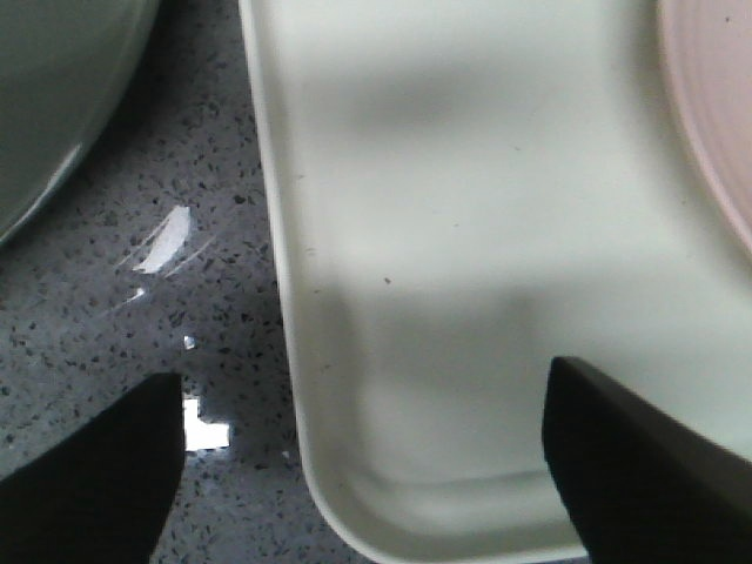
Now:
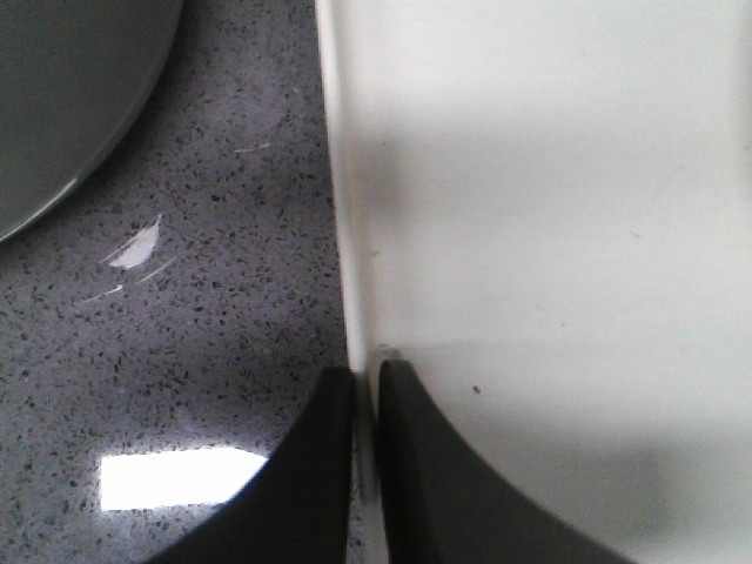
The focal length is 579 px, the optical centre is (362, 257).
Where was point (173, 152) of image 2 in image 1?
[179, 138]
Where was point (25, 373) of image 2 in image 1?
[10, 438]
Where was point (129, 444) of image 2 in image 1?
hidden
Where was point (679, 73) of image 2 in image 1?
out of view
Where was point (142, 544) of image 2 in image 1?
out of view
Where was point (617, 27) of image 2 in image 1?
out of view
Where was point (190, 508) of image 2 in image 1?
out of view
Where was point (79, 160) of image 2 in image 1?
[48, 162]
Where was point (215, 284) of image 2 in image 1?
[245, 318]
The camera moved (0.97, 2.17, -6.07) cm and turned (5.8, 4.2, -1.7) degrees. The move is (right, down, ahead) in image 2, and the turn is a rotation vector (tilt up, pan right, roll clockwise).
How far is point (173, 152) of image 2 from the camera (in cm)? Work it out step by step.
Same point in image 1: (179, 138)
Lens distortion: small
Corrected for the turn = (179, 138) rotated by (-5.8, -4.2, 1.7) degrees = (137, 190)
Disparity in y = 190 − 152 = 38 px
Pixels from centre = 190 − 257 = -67 px
Depth = (focal length × move down − pixels from centre × move ahead) ÷ disparity = (579 × 2.17 − (-67) × (-6.07)) ÷ 38 = (1256.43 − 406.69) ÷ 38 = 849.74 ÷ 38 = 22.4 cm
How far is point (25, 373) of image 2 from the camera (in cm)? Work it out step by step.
Same point in image 1: (10, 438)
Lens distortion: small
Corrected for the turn = (10, 438) rotated by (-5.8, -4.2, 1.7) degrees = (-73, 504)
Disparity in y = 504 − 373 = 131 px
Pixels from centre = 504 − 257 = 247 px
Depth = (focal length × move down − pixels from centre × move ahead) ÷ disparity = (579 × 2.17 − 247 × (-6.07)) ÷ 131 = (1256.43 − (-1499.29)) ÷ 131 = 2755.72 ÷ 131 = 21.0 cm
